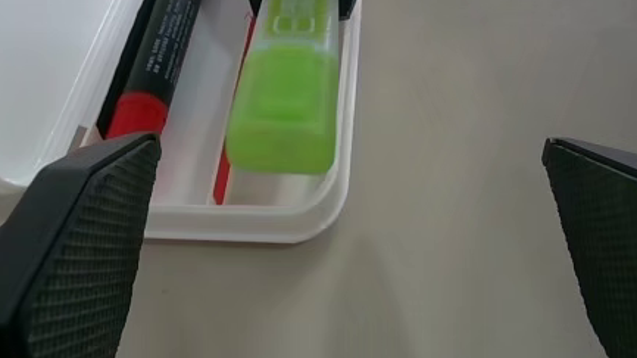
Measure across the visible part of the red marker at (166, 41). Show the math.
Physical size ≈ 1.6 cm
Opposite edges: (144, 33), (186, 49)
Size in the image = √((186 − 144)² + (49 − 33)²) = 45 px
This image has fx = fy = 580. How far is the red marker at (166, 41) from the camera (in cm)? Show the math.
Depth = focal length × physical size ÷ size in the image = 580 × 1.6 ÷ 45 = 20.6 cm
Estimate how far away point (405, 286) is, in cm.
16.7
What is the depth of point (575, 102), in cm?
19.7
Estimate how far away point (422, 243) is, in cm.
17.4
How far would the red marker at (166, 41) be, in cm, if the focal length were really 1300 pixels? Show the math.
Depth = focal length × physical size ÷ size in the image = 1300 × 1.6 ÷ 45 = 46.2 cm
